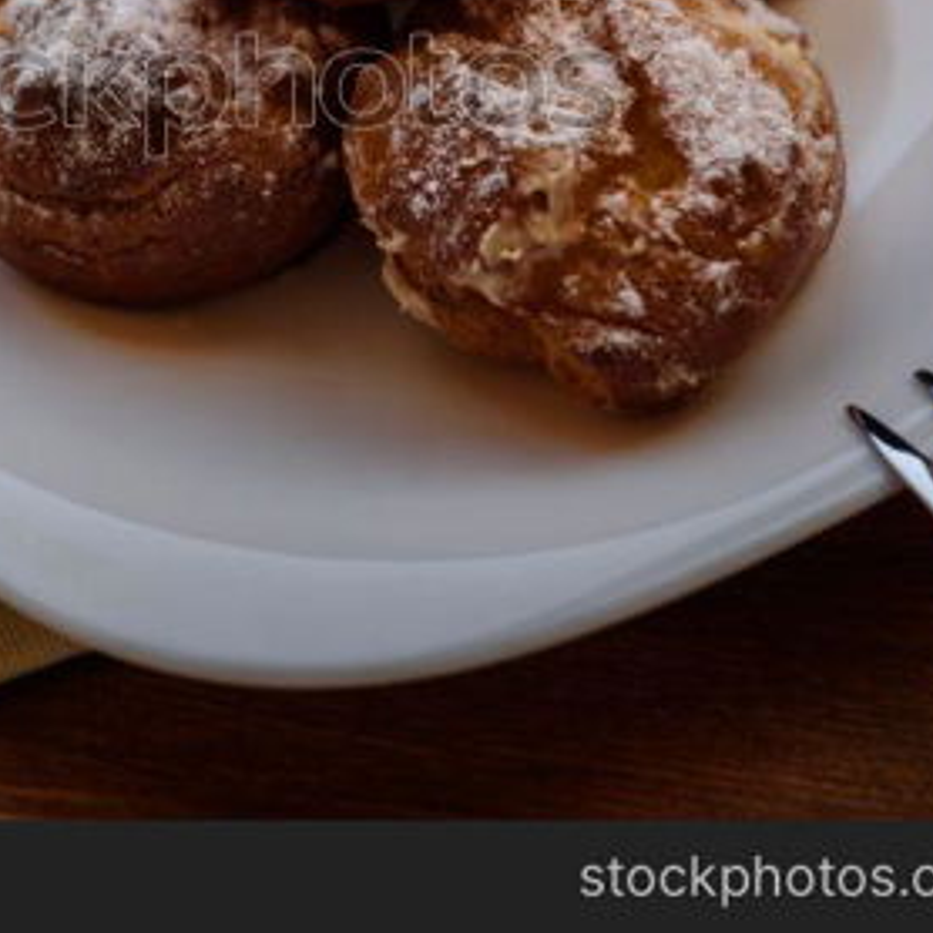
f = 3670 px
(1) How far back from the lens is the golden brown pastry crust near (599, 169)? A rough figure will do. Answer in a sentence.
Solution: I'd estimate 46 centimeters.
